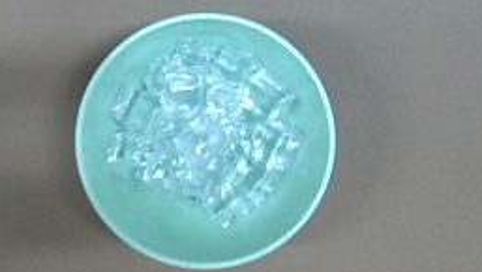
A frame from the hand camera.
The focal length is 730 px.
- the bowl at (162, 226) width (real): 13.5 centimeters
